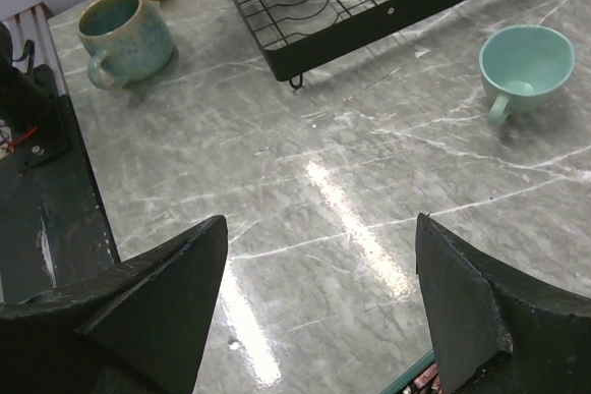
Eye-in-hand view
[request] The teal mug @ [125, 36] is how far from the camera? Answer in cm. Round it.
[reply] ~49 cm.
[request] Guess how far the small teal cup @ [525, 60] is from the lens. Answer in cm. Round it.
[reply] ~42 cm.
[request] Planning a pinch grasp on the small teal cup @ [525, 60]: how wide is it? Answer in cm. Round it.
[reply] ~9 cm.
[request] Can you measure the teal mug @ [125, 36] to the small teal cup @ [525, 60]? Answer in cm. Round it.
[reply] ~47 cm.
